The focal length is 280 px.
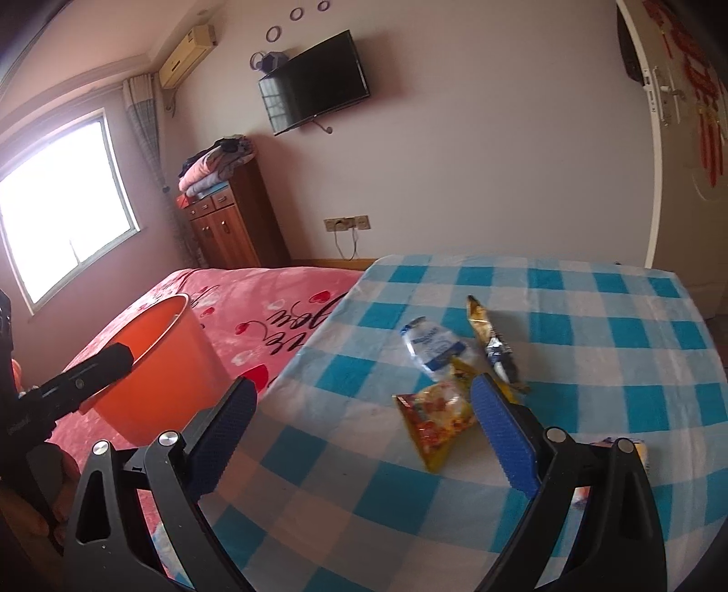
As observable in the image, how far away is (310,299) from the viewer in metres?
0.70

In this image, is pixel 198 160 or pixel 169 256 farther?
pixel 169 256

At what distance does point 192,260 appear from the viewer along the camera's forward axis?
2.43 meters

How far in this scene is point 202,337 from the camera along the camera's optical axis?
30.0 centimetres

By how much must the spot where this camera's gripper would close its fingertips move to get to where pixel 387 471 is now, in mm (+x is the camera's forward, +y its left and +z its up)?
(79, -17, -109)

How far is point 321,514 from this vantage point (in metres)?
0.18

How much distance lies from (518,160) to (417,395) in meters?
1.28

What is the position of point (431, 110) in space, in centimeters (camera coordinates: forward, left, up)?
(110.5, -31.3, 92.5)

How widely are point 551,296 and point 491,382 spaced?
0.997ft

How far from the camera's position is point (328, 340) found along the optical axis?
379mm

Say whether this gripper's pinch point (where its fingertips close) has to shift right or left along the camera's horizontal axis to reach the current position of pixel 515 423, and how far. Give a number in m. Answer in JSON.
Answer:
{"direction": "right", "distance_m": 0.047}

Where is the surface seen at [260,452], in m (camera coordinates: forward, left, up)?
(0.248, 0.111, -0.158)

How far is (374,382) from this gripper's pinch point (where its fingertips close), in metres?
0.18

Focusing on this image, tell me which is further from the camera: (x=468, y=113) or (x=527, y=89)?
(x=468, y=113)

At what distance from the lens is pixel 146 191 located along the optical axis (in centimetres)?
189.2

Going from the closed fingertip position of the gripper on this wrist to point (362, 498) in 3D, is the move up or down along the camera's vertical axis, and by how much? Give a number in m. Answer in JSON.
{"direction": "down", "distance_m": 0.126}

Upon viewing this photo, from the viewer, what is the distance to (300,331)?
0.60m

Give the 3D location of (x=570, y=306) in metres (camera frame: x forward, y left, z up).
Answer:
(0.298, -0.269, -0.006)

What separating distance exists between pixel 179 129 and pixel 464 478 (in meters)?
3.26

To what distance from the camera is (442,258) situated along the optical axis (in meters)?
0.48

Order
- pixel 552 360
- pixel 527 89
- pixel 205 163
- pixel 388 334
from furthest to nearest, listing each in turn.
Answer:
pixel 205 163 > pixel 527 89 > pixel 388 334 > pixel 552 360

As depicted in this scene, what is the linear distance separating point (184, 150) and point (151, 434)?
2.97 metres

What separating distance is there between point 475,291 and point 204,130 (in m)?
2.62

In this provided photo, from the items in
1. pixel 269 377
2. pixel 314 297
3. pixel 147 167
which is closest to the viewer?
pixel 269 377

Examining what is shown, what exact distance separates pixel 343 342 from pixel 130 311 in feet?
5.11

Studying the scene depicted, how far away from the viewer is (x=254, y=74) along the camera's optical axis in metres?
1.34
